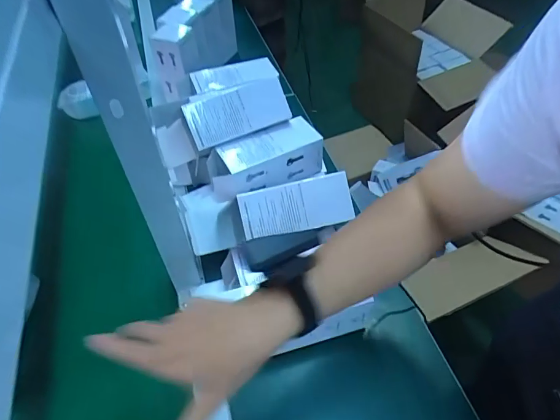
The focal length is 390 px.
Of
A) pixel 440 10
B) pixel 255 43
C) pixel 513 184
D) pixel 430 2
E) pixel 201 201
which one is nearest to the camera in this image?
pixel 513 184

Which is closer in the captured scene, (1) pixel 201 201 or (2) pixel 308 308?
(2) pixel 308 308

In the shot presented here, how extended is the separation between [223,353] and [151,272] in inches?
10.16

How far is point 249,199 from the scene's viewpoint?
0.534 m

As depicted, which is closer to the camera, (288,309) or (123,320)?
(288,309)

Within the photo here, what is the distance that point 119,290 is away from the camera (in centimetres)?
54.3

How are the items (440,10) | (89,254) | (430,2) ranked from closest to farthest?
(89,254)
(440,10)
(430,2)

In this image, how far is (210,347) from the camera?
33.0 centimetres

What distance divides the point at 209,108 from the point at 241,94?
0.053m

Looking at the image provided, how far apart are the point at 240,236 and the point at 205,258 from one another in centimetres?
6.5

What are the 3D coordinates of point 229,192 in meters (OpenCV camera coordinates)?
(-0.078, -0.027, 0.602)

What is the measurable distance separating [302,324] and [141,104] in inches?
9.82

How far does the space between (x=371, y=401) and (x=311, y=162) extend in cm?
37.0

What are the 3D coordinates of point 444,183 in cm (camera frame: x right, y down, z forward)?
(15.3, -2.4, 36.3)

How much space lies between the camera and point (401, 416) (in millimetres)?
543

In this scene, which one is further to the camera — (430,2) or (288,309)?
(430,2)

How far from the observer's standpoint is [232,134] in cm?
59.7

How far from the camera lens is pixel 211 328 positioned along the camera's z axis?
13.03 inches

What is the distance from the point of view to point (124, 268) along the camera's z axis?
0.537m

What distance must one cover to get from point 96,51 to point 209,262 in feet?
1.189

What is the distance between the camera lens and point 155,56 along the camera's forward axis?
0.782m

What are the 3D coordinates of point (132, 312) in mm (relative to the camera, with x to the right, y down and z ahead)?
(-209, 145, 552)

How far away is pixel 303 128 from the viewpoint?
633 mm
